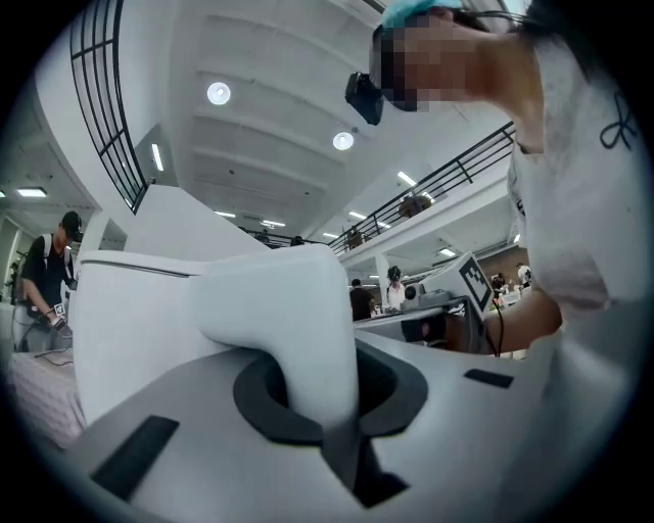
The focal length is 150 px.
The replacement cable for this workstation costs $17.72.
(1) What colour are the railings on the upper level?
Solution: Black
(2) From where the camera stands, is the spot seen at (297,328) or pixel (208,234) closer?
Solution: The spot seen at (297,328)
(3) How far apart, point to point, are the spot seen at (297,328) and pixel (226,236) in feet?
Solution: Around 10.1 feet
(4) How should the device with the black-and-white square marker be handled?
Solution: Gently, keeping the marker uncovered
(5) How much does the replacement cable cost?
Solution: $17.72
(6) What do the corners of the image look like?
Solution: Black, from the fisheye lens
(7) Quick one: depth of pixel (398,203) in feet?
Solution: Around 12.4 feet
